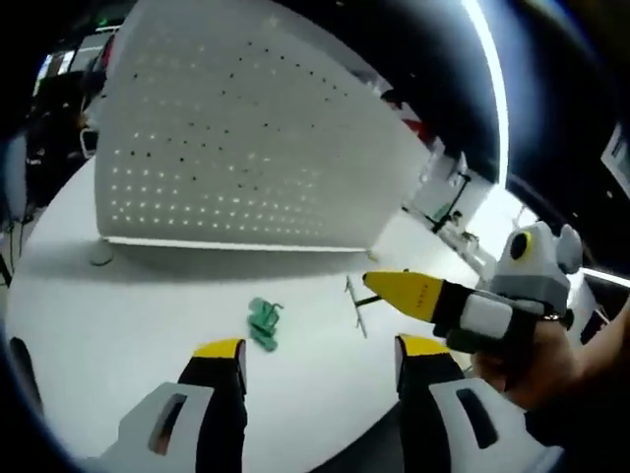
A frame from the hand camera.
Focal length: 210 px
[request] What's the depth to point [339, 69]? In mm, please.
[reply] 248 mm.
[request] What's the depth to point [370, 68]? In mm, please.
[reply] 2537 mm.
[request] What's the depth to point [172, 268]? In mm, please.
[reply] 266 mm.
